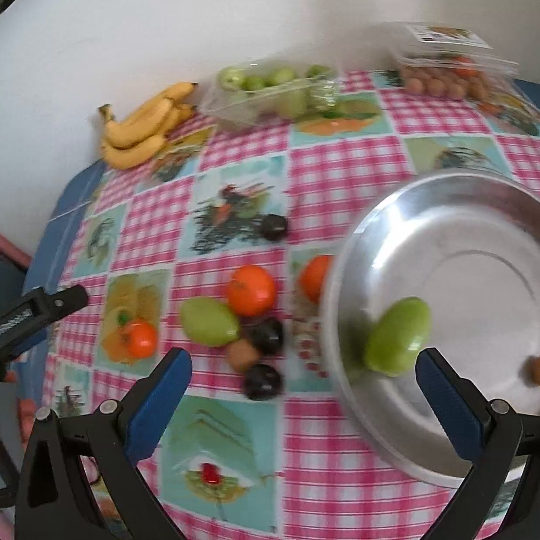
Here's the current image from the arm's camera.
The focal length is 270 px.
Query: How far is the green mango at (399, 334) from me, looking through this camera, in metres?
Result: approx. 0.151 m
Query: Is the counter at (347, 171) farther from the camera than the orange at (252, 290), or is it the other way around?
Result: the counter
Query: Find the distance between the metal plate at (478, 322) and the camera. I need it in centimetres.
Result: approx. 16.7 cm
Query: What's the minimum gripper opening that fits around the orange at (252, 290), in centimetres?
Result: approx. 3.9 cm
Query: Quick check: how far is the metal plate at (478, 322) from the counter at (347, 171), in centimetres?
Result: approx. 18.6 cm
